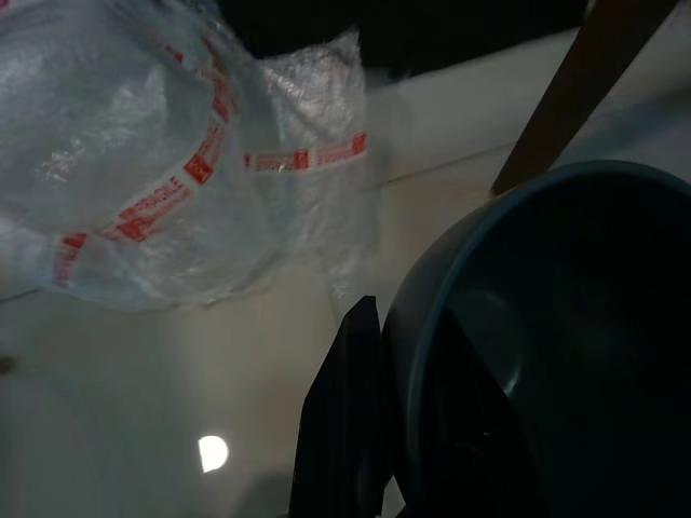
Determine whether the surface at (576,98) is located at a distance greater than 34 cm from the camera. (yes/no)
Yes
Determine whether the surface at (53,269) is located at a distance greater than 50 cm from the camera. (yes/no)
Yes
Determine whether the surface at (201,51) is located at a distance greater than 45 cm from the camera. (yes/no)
Yes
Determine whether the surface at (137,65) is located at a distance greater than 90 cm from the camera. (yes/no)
No
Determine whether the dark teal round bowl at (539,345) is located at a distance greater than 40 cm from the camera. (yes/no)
No
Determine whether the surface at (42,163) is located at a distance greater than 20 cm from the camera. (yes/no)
Yes
